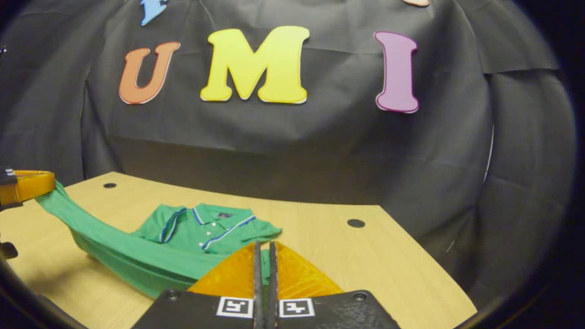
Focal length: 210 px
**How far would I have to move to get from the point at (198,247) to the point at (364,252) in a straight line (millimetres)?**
354 mm.

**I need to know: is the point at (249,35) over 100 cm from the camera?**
No.

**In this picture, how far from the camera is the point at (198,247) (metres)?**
0.348 m.

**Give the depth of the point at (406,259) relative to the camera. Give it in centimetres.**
36.3 cm.

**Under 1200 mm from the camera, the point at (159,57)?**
Yes.

